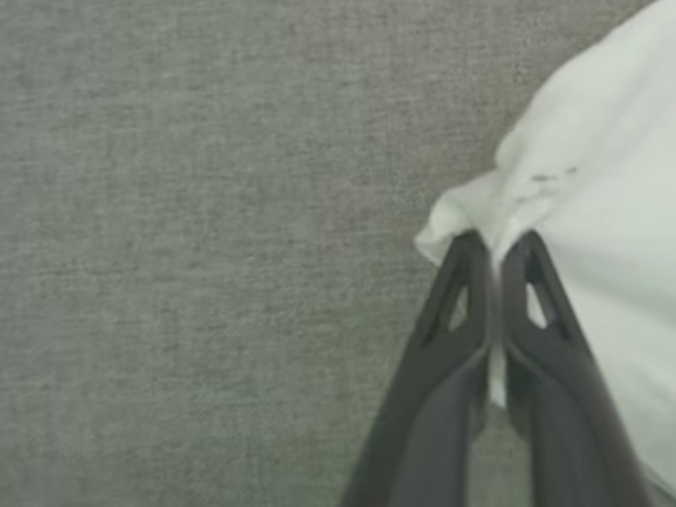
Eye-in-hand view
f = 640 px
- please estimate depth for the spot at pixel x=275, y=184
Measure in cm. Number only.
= 14
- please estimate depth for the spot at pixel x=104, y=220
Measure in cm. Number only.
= 15
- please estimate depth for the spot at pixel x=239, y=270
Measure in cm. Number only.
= 14
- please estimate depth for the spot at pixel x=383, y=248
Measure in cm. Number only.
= 14
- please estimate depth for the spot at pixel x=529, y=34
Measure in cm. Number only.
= 13
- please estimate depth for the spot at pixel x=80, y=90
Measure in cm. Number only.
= 15
